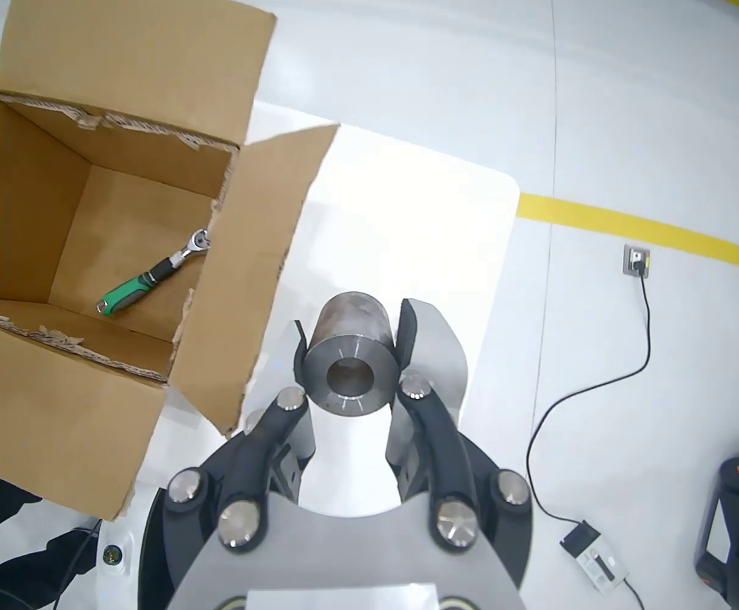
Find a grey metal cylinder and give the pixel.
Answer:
(350,360)

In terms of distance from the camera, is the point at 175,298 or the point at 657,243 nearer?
the point at 175,298

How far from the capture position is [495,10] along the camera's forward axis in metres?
1.23

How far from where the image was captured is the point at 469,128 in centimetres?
116.0

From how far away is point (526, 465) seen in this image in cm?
96.9

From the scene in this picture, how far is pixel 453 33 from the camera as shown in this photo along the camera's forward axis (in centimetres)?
120.0

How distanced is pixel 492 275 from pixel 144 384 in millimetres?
453

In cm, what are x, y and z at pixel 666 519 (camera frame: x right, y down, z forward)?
(114.4, 82.0, 103.3)

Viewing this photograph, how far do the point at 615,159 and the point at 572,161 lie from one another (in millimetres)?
216

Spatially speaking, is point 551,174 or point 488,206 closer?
point 488,206

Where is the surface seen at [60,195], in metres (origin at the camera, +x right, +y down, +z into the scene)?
(-0.427, -0.151, 0.369)

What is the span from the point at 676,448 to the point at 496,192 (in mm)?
1363

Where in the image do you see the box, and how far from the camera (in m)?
(128, 64), 0.263 m

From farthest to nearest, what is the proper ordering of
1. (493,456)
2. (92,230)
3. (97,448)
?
(493,456)
(92,230)
(97,448)

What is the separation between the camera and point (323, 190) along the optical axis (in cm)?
44.1

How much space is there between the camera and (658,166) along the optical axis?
48.65 inches

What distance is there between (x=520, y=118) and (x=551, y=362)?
0.98 m

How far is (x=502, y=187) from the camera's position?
47.2cm

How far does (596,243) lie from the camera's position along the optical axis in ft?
3.66

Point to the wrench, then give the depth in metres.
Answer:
(156, 271), 0.388 metres
